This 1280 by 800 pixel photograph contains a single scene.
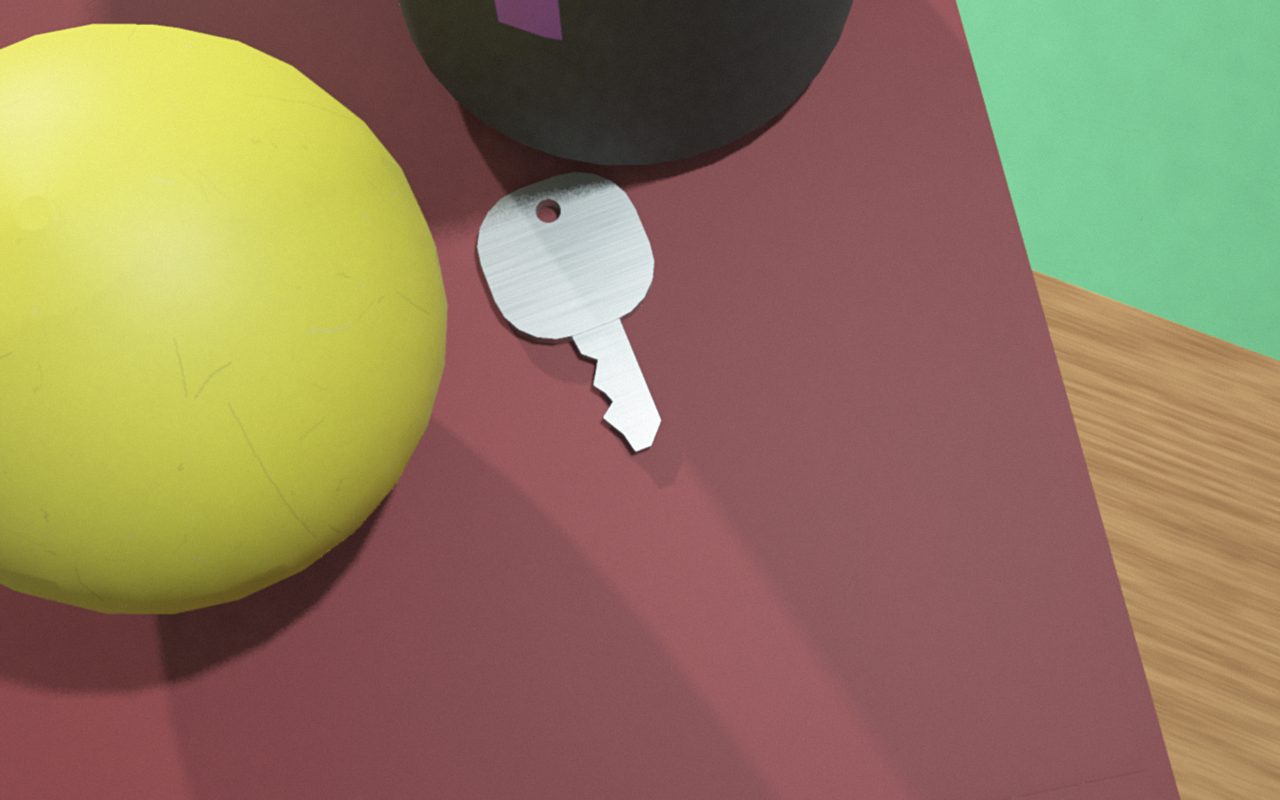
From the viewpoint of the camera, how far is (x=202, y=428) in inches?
5.73

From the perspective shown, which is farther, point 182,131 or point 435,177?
point 435,177

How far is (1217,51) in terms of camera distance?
67.40 inches

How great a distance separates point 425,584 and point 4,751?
0.064 meters

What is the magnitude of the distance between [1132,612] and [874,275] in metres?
0.627

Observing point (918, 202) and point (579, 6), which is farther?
point (918, 202)

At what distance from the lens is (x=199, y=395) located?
14.4 cm

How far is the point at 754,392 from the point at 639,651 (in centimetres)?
4.3

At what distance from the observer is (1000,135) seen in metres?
1.684

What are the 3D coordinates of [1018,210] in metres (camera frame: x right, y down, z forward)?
(0.451, -0.226, 1.660)

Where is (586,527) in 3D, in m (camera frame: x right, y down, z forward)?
(-0.008, 0.019, 0.207)

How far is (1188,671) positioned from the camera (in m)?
0.771

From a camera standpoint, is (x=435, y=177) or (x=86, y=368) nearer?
(x=86, y=368)

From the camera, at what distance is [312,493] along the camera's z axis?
0.158 m

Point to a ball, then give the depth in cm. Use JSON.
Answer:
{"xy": [197, 320], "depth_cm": 14.3}

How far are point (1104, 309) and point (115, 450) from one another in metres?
0.758

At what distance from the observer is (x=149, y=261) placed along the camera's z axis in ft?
0.465

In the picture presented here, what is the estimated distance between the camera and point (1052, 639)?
0.203m
